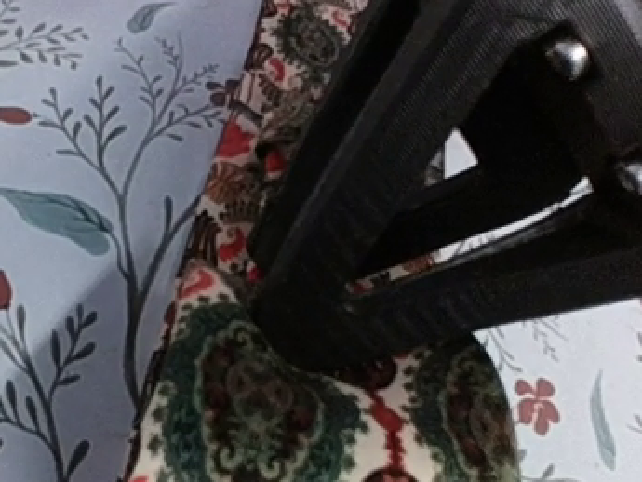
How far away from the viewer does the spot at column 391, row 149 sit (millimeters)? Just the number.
91
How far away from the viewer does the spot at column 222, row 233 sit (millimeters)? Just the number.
144
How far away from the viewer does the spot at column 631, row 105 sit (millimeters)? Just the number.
79
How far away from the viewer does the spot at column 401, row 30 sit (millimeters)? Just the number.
125
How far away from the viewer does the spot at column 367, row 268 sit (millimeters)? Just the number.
137
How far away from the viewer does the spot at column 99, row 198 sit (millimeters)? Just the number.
139
